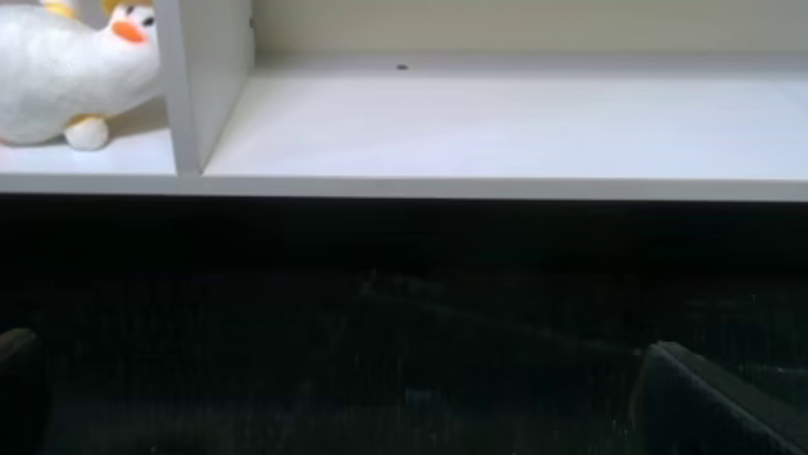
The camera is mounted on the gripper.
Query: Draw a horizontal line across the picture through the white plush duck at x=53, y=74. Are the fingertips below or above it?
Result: In the picture, the fingertips are below the white plush duck at x=53, y=74.
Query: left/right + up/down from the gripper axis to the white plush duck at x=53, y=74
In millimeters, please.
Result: Go 158 millimeters to the left and 43 millimeters down.
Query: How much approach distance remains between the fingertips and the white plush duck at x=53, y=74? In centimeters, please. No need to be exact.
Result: About 23 centimeters, forward only.
